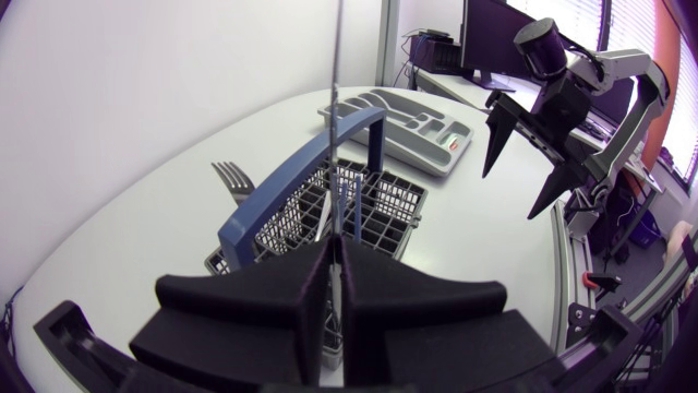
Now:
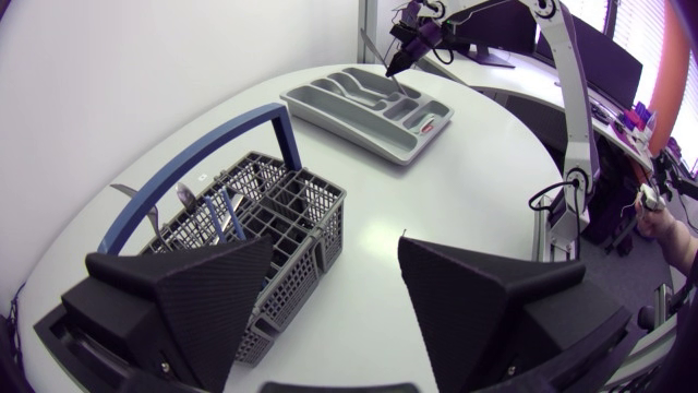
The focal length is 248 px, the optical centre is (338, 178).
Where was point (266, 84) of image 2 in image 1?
[293, 100]
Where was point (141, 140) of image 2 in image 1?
[168, 144]
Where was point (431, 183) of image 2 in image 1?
[465, 193]
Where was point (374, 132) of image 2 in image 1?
[411, 148]
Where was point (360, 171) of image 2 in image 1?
hidden
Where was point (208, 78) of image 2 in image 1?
[239, 88]
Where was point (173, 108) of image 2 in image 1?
[204, 115]
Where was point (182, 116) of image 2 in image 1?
[211, 124]
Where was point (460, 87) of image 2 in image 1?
[472, 110]
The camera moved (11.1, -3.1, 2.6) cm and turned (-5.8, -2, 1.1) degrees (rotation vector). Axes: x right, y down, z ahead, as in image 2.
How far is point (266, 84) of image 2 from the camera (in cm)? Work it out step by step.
Same point in image 1: (293, 100)
Lens distortion: too large to triangulate
Depth by eye ≈ 77.9 cm
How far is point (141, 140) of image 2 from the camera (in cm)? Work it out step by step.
Same point in image 1: (168, 144)
Lens distortion: too large to triangulate
Depth by eye ≈ 51.7 cm
